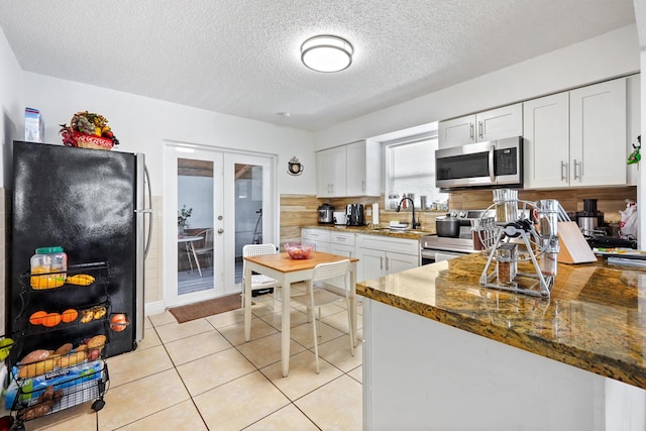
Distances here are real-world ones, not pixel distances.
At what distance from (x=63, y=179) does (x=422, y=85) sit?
3.17 meters

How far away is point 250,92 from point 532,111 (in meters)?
2.67

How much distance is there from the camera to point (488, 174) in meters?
2.73

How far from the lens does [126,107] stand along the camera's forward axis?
3.18 metres

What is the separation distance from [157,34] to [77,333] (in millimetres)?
2263

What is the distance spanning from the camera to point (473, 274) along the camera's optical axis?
1.21 m

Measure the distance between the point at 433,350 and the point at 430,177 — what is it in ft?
10.6

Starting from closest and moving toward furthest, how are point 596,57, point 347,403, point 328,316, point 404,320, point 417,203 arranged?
point 404,320
point 347,403
point 596,57
point 328,316
point 417,203

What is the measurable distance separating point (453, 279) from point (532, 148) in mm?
2084

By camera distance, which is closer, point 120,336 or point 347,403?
point 347,403

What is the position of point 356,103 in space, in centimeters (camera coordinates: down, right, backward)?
(-133, 40, -354)

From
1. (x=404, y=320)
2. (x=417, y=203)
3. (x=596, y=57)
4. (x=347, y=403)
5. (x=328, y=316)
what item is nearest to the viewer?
(x=404, y=320)

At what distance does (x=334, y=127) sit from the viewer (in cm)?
452

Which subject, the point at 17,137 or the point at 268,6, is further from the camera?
the point at 17,137

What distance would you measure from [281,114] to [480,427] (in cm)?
380

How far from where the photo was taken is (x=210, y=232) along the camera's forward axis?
3.89 meters

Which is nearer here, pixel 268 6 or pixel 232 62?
pixel 268 6

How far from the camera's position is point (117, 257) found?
2357mm

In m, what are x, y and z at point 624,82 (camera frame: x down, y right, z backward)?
(-0.95, 2.14, -2.12)

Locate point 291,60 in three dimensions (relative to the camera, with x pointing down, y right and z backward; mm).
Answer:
(-1296, -265, -2486)

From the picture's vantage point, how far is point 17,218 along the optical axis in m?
2.00

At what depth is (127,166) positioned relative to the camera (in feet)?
7.89

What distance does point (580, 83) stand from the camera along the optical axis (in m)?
2.28
